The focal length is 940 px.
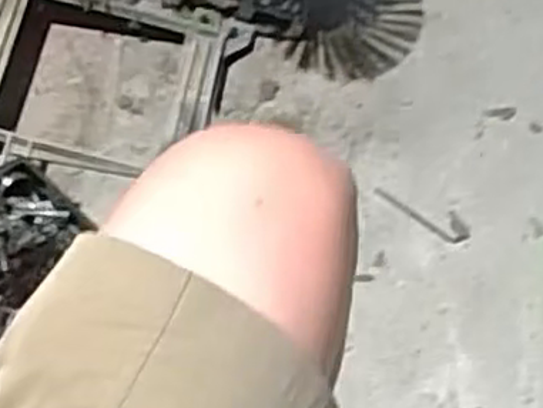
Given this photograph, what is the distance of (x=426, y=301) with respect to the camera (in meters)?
1.076

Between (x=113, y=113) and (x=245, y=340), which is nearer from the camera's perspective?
(x=245, y=340)

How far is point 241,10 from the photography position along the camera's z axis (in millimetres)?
1239

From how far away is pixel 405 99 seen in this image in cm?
123.8

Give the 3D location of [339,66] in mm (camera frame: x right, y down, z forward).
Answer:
(85, -177, 1262)

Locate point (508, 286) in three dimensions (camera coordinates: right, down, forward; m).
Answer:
(0.260, 0.093, 1.090)

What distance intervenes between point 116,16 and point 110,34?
0.032m

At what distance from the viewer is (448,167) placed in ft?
3.881

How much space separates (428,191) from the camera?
1160 mm

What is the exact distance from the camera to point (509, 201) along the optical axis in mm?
1160

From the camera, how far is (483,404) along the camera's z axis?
3.314ft

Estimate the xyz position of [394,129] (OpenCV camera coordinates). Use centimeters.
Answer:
(14.9, -9.1, 121.2)

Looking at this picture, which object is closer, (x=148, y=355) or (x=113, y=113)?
(x=148, y=355)

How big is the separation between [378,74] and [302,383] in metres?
0.873

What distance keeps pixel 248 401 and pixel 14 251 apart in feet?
2.039

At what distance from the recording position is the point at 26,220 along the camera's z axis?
1.013 meters

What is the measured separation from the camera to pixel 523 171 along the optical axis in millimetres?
1189

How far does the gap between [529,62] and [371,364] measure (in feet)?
1.627

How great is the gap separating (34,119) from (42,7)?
5.86 inches

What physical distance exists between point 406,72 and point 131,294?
0.892 metres
